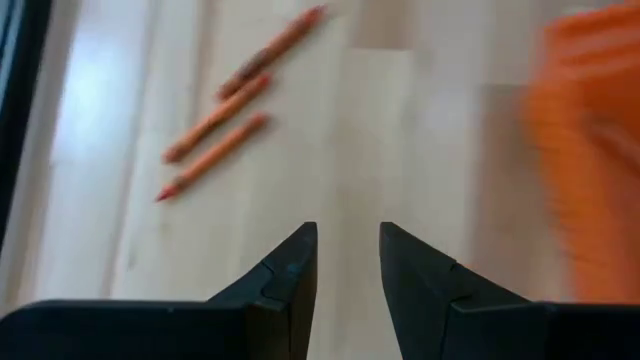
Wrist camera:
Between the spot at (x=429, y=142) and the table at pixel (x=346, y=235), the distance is 7 centimetres.
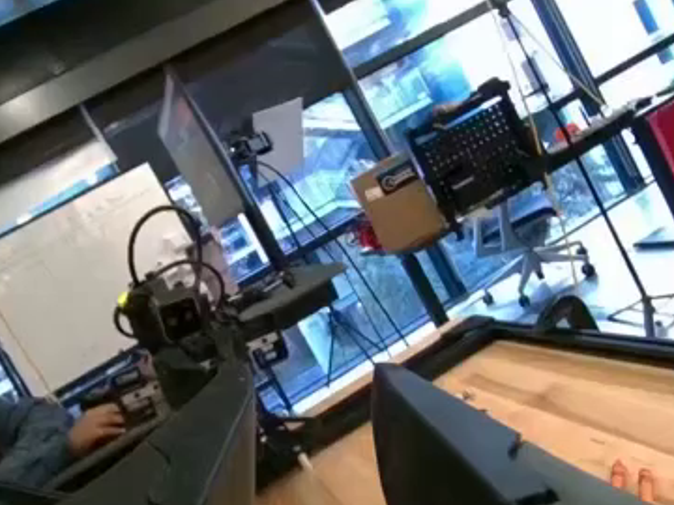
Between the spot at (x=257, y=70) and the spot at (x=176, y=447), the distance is 396 centimetres.
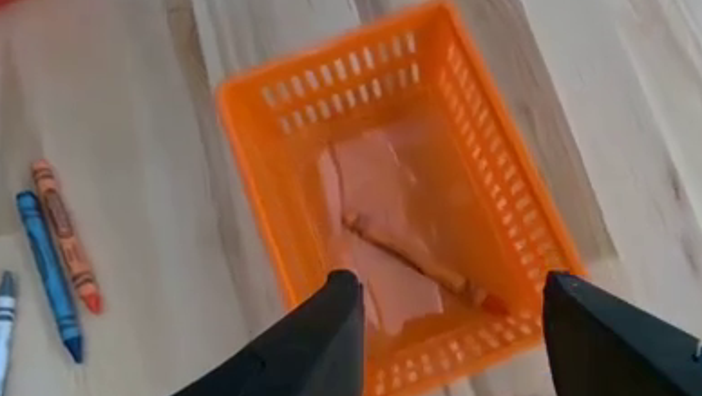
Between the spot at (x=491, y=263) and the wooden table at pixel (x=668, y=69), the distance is 14 centimetres.
